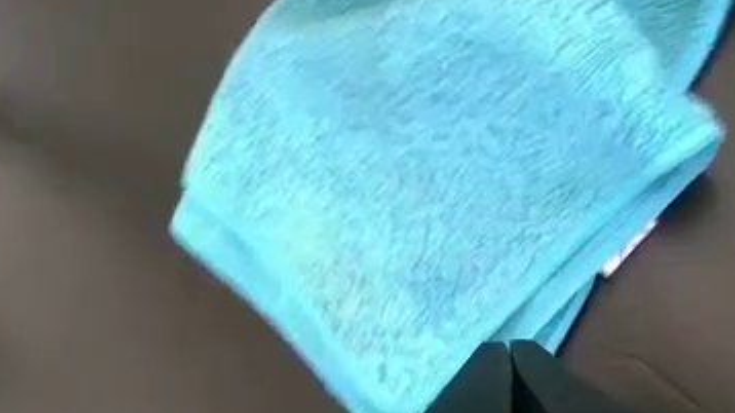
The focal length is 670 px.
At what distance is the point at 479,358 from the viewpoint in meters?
0.095

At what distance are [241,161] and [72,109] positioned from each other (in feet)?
0.394

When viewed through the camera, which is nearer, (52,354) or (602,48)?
(602,48)

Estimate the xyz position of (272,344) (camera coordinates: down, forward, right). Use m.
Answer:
(0.049, 0.239, -0.033)

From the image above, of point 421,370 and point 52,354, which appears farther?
point 52,354

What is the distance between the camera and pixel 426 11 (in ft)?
0.719

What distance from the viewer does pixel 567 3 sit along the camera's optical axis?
7.83 inches

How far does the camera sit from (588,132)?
0.621 feet

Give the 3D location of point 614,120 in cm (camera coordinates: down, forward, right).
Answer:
(-2.5, 18.5, 7.1)

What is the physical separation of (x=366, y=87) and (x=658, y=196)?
0.331 feet

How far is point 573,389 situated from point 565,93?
0.130 metres

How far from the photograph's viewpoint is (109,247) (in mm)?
287

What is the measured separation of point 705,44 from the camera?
0.194 m

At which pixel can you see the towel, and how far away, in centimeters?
[438, 190], 21.2 centimeters

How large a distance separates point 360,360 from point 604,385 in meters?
0.074

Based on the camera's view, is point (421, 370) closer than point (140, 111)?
Yes

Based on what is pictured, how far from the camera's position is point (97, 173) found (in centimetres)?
30.3

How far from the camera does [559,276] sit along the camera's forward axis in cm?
18.7
